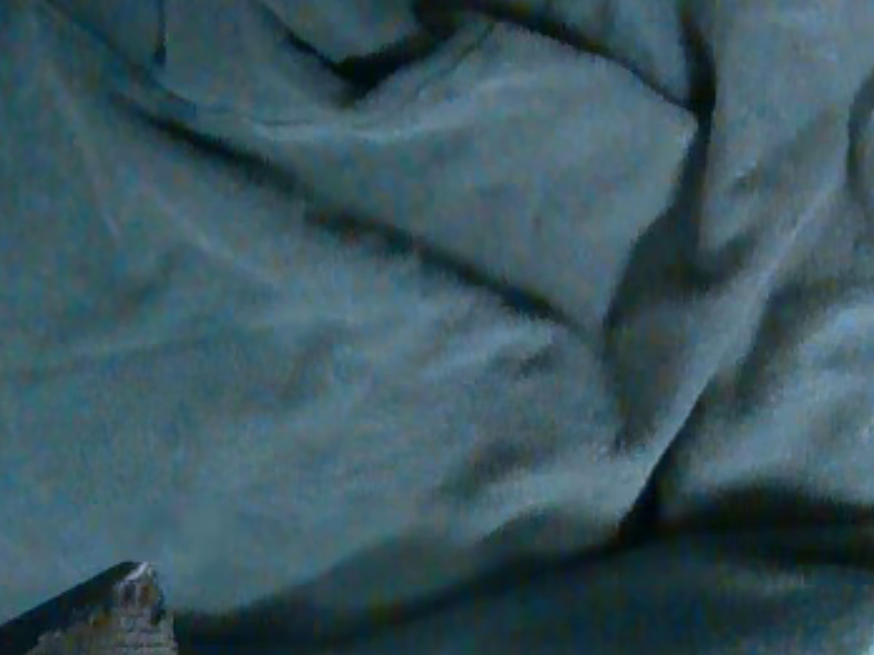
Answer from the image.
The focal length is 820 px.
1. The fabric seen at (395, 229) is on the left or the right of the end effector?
left
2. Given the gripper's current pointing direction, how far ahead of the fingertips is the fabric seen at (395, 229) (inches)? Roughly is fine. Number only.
5
